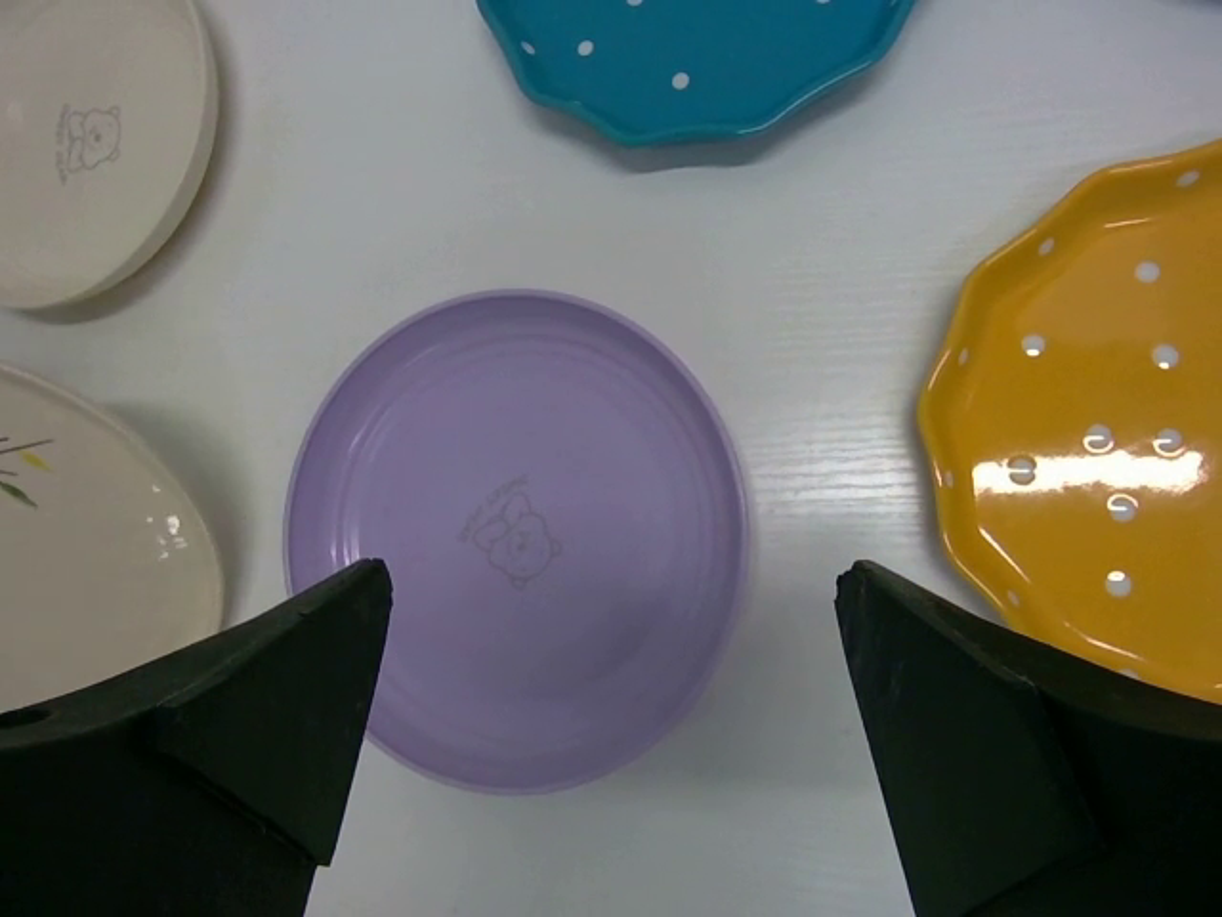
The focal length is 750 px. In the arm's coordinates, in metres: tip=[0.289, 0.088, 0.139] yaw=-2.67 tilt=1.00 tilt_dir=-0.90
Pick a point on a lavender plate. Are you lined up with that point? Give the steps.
Lavender plate: pixel (516, 533)
Going straight down, the gripper lands at: (726, 563)
Error right in the picture: about -0.088 m
Error up in the picture: about 0.013 m
Picture right, in the arm's axes = (cos(yaw), sin(yaw)) = (cos(-2.67), sin(-2.67)) = (-0.891, -0.454)
Picture up, in the arm's axes = (-sin(yaw), cos(yaw)) = (0.454, -0.891)
Move = error right * picture right + error up * picture up = -0.088 * (-0.891, -0.454) + 0.013 * (0.454, -0.891) = (0.084, 0.028) m
Goal = tip + move = (0.289, 0.088) + (0.084, 0.028) = (0.373, 0.116) m
Distance to move = sqrt(0.084^2 + 0.028^2) = 0.089 m
Lined up (within 0.02 m)? 0.089 >= 0.02, so no
